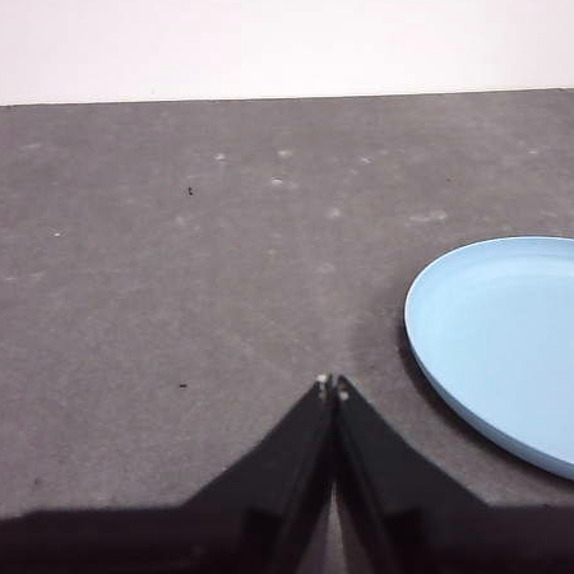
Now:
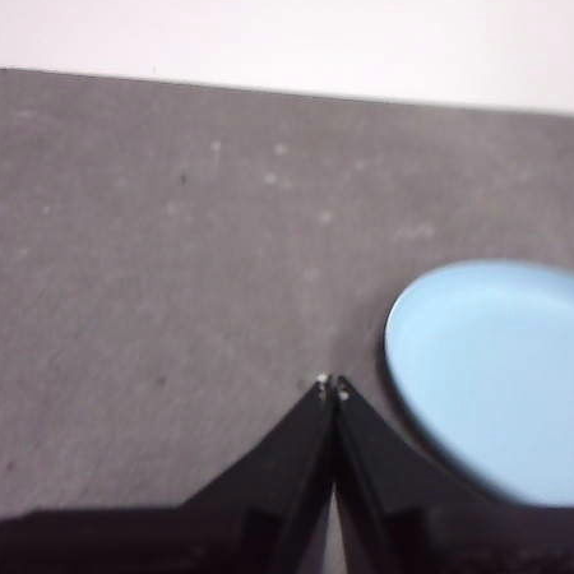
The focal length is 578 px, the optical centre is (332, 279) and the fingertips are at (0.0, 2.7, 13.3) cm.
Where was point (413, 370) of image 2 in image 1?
[436, 350]
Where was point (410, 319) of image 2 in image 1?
[428, 302]
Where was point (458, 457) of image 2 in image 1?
[491, 432]
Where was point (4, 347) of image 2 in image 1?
[24, 368]
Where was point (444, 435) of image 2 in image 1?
[474, 413]
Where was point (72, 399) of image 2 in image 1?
[94, 412]
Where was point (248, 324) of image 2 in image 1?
[265, 323]
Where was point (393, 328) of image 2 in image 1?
[411, 312]
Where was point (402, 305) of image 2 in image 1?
[419, 289]
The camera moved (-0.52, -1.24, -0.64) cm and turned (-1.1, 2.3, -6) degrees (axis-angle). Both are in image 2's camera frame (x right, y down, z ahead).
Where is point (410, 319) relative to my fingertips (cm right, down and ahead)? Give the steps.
Match in image 1: (428, 302)
Lens distortion: small
With the camera's turn undone = (428, 302) rotated by (1.1, -2.3, 6) degrees = (402, 299)
Shift in y = 299 - 319 = -20 px
Pixels from centre = 299 - 279 = 20 px
Depth = (focal length × move down - pixels from centre × move ahead) / shift = (578 × (-1.24) - 20 × (-0.64)) / (-20) = (-716.72 - (-12.8)) / (-20) = -703.92 / (-20) = 35.2 cm
Right of the camera = (x - centre x) × depth / focal length = (410 - 332) × 35.2 / 578 = 4.8 cm
Down from the camera = (y - centre y) × depth / focal length = (319 - 279) × 35.2 / 578 = 2.4 cm
Offset = (right, down, depth) - fingertips = (4.8, 2.4, 35.2) - (0.0, 2.7, 13.3) = (4.8, -0.3, 21.9) cm
Between the fingers? no
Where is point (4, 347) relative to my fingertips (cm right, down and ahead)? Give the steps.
Match in image 1: (24, 368)
Lens distortion: small
With the camera's turn undone = (24, 368) rotated by (1.1, -2.3, 6) degrees = (-13, 324)
Shift in y = 324 - 347 = -23 px
Pixels from centre = 324 - 279 = 45 px
Depth = (focal length × move down - pixels from centre × move ahead) / shift = (578 × (-1.24) - 45 × (-0.64)) / (-23) = (-716.72 - (-28.8)) / (-23) = -687.92 / (-23) = 29.9 cm
Right of the camera ≈ -16.8 cm
Down from the camera ≈ 3.5 cm
Offset = (right, down, depth) - fingertips = (-16.8, 3.5, 29.9) - (0.0, 2.7, 13.3) = (-16.8, 0.8, 16.6) cm
Between the fingers? no
